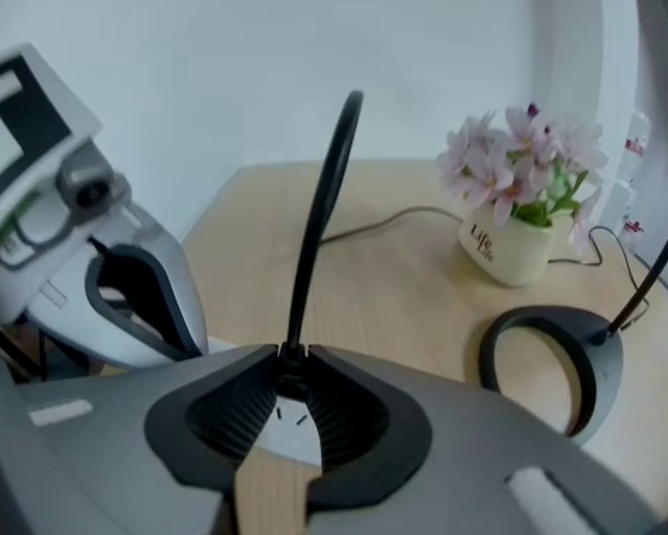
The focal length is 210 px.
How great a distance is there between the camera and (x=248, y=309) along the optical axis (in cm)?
22.0

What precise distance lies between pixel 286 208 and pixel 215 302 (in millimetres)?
232

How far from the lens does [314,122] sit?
1.772 feet

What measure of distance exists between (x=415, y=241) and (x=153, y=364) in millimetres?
337

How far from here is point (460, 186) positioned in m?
0.21

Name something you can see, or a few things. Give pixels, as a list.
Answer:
- cord [324,201]

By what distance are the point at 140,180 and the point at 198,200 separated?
21.8 cm

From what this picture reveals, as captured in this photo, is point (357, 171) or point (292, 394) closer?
point (292, 394)

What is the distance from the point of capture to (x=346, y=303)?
0.24 m

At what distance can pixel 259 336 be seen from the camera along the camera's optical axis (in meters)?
0.20

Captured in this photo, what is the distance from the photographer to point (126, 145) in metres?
0.41

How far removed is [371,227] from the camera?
349 millimetres

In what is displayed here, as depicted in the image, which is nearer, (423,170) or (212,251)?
(212,251)

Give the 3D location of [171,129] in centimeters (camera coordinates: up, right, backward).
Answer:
(41.2, -47.4, -44.2)

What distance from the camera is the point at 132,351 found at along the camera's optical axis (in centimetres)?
7.8

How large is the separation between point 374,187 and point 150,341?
19.00 inches

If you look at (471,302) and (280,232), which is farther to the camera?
(280,232)

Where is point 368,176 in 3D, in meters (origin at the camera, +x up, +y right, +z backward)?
(0.232, 0.095, -0.524)
